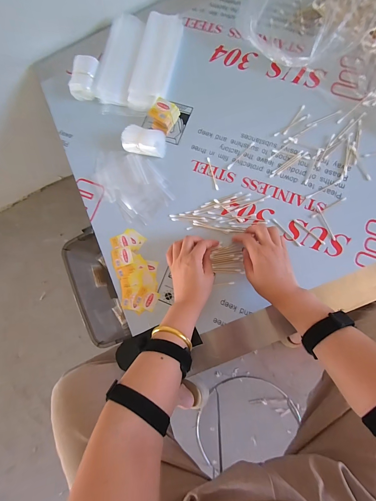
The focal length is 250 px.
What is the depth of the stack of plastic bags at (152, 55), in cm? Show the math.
Edge pixels: (169, 14), (142, 110)
Physical span: about 21.5 cm
Span in pixels = sqrt((169 - 142)^2 + (110 - 14)^2) = 100 px
Distance = focal length * physical span / span in pixels = 250 * 21.5 / 100 = 53.8 cm
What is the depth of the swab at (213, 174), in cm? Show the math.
Edge pixels: (207, 157), (217, 190)
Physical span: about 7.2 cm
Span in pixels = sqrt((217 - 207)^2 + (190 - 157)^2) = 34 px
Distance = focal length * physical span / span in pixels = 250 * 7.2 / 34 = 52.9 cm
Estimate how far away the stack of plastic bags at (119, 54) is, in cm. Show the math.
Edge pixels: (129, 15), (108, 104)
Physical span: about 19.9 cm
Span in pixels = sqrt((129 - 108)^2 + (104 - 15)^2) = 91 px
Distance = focal length * physical span / span in pixels = 250 * 19.9 / 91 = 54.7 cm
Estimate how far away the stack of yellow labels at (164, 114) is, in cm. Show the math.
Edge pixels: (169, 101), (155, 129)
Physical span: about 6.5 cm
Span in pixels = sqrt((169 - 155)^2 + (129 - 101)^2) = 31 px
Distance = focal length * physical span / span in pixels = 250 * 6.5 / 31 = 52.4 cm
